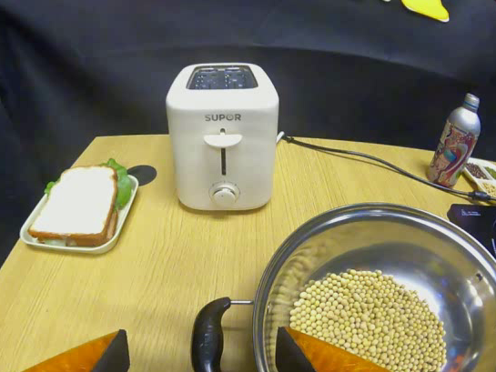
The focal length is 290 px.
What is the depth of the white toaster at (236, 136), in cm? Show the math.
Real size ≈ 10.8 cm
Edges: (170, 136), (276, 136)
Size in pixels = 276 - 170 = 106 px
Distance = focal length · real size / size in pixels = 290 · 10.8 / 106 = 29.5 cm
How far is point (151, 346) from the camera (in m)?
0.230
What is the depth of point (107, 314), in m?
0.255
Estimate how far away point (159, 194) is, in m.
0.393
